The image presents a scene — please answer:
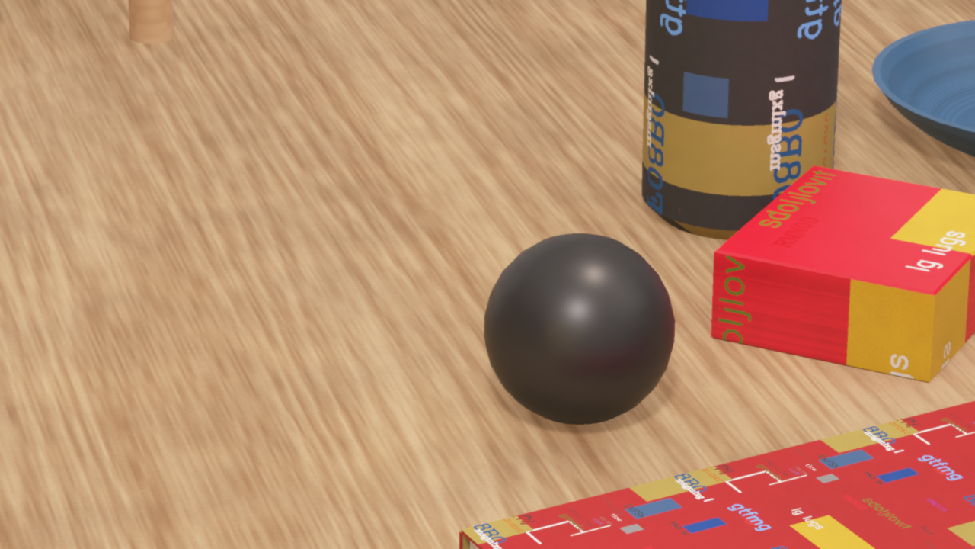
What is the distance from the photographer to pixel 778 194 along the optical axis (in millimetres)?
1096

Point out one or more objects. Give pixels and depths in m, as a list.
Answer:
- ball (579, 329): 0.943 m

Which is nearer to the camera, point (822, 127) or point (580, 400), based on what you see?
point (580, 400)

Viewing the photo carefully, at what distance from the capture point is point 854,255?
1.017 meters

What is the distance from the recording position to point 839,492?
0.916 metres

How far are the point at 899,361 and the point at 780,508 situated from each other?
114 millimetres

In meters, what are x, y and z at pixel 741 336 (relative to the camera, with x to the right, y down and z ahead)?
(0.080, 0.020, 1.027)

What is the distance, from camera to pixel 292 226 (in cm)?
111.7

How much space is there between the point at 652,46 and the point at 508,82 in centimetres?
16.1

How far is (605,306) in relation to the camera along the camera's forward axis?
3.098 feet

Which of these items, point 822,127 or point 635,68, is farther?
point 635,68

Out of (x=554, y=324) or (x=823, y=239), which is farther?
(x=823, y=239)

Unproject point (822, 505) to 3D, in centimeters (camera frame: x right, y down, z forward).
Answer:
(9.3, 6.4, 90.9)

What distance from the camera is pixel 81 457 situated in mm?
955

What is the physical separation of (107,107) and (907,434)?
395 mm

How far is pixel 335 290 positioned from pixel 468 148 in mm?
136

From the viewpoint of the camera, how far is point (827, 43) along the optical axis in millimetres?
1088

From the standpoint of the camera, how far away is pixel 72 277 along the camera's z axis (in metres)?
1.077
